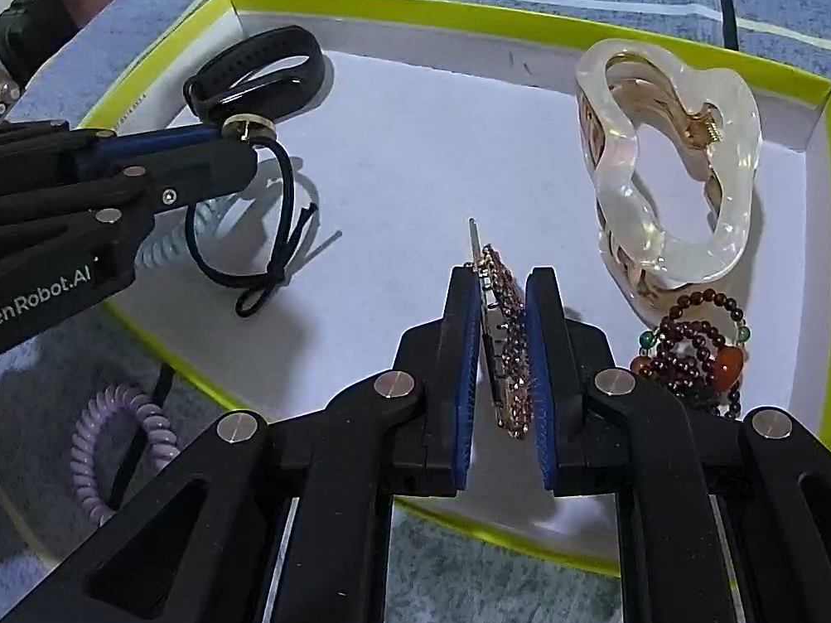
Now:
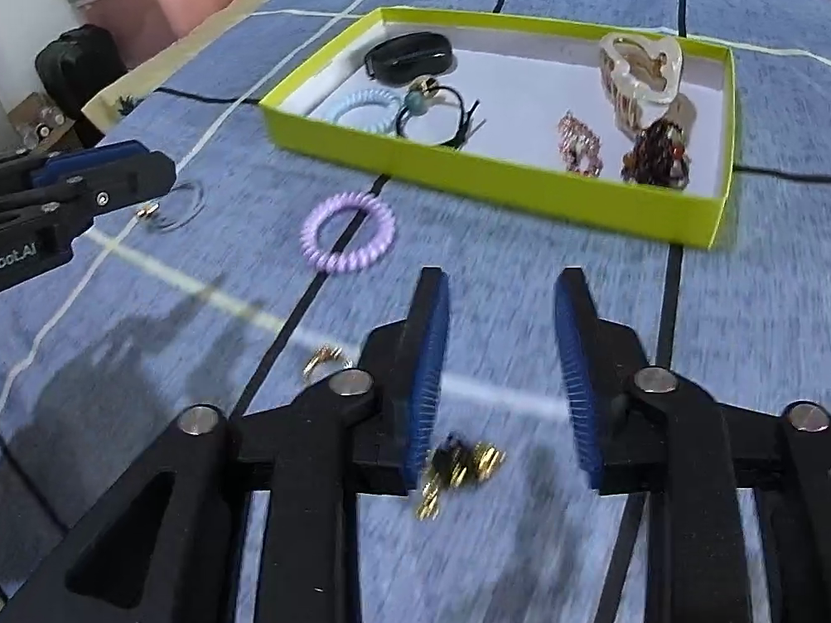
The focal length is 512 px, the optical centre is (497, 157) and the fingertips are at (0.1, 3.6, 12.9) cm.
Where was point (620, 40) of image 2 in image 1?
[621, 56]
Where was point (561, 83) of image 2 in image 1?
[505, 131]
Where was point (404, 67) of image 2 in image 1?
[238, 103]
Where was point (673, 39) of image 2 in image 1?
[724, 53]
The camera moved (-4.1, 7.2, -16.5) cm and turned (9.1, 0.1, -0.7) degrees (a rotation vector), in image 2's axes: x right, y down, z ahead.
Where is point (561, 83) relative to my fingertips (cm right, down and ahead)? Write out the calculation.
Match in image 1: (505, 131)
Lens distortion: small
Without the rotation = (505, 131) rotated by (-9.1, -0.1, 0.7) degrees = (504, 213)
Parallax in y = 213 - 83 = 130 px
Pixels from centre = 213 - 157 = 56 px
Depth = (focal length * move down - pixels from centre * move ahead) / parallax = (512 * 7.2 - 56 * (-16.5)) / 130 = (3686.4 - (-924)) / 130 = 4610.4 / 130 = 35.5 cm
Right of the camera = (x - centre x) * depth / focal length = (561 - 497) * 35.5 / 512 = 4.4 cm
Down from the camera = (y - centre y) * depth / focal length = (83 - 157) * 35.5 / 512 = -5.1 cm
Offset = (right, down, depth) - fingertips = (4.4, -5.1, 35.5) - (0.1, 3.6, 12.9) = (4.3, -8.7, 22.6) cm
Would closing now pinch that exact spot? no
